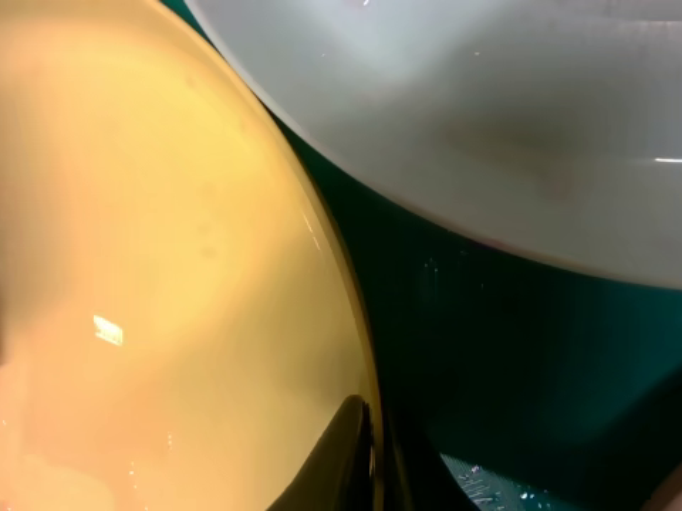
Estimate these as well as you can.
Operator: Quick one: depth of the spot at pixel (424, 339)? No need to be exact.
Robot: 4 inches.
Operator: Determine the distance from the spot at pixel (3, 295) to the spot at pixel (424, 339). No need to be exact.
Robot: 5 inches.
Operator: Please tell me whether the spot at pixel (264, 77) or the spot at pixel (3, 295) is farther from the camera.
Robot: The spot at pixel (3, 295).
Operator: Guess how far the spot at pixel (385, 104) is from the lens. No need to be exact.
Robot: 3 inches.
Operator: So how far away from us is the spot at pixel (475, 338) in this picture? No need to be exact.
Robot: 4 inches.
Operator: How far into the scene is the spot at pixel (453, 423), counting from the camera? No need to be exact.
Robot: 4 inches.
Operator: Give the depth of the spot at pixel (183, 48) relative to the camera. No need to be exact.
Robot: 4 inches.
